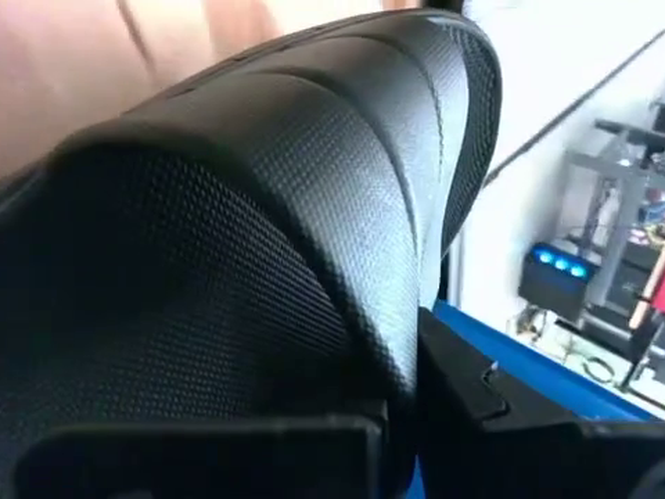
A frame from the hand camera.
> In terms of distance from the camera, does pixel (564, 100) exceed pixel (644, 366)? Yes or no?
No
> In terms of distance from the camera, does pixel (148, 151) exceed pixel (561, 309)? Yes or no?
No
> In terms of distance from the camera, does pixel (582, 290) exceed pixel (509, 153)? Yes or no?
Yes
> Depth of pixel (575, 209) from the viewer (m)?
3.6
